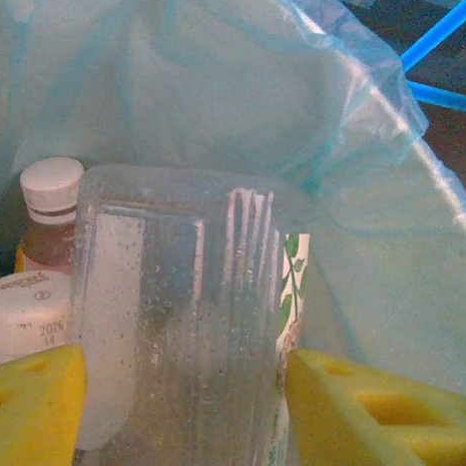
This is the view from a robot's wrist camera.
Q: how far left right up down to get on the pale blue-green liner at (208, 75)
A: I'd say 6 mm right and 61 mm up.
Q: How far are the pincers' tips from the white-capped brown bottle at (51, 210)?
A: About 110 mm straight-line.
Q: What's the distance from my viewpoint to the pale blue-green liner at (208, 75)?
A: That's 105 mm.
